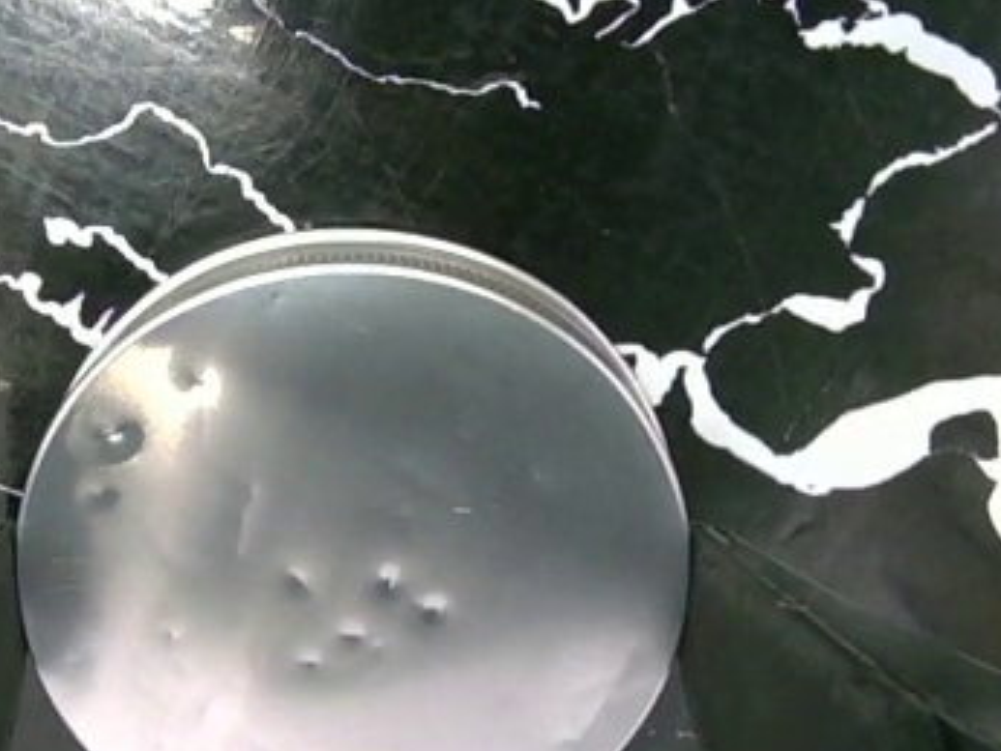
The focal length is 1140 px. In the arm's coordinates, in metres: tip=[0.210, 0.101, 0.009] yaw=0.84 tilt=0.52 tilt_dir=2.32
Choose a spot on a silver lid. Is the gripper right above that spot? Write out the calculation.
Silver lid: at (358, 534)
Where the gripper would land: (352, 551)
Error right in the picture ≈ 0.000 m
Error up in the picture ≈ 0.008 m
Picture right, in the arm's axes = (cos(yaw), sin(yaw)) = (cos(0.84), sin(0.84)) = (0.667, 0.745)
Picture up, in the arm's axes = (-sin(yaw), cos(yaw)) = (-0.745, 0.667)
Move = error right * picture right + error up * picture up = 0.000 * (0.667, 0.745) + 0.008 * (-0.745, 0.667) = (-0.006, 0.005) m
New position = tip + move = (0.210, 0.101) + (-0.006, 0.005) = (0.204, 0.106) m
Length of the move = sqrt((-0.006)^2 + 0.005^2) = 0.008 m
Lined up (within 0.02 m)? 0.008 < 0.02, so yes
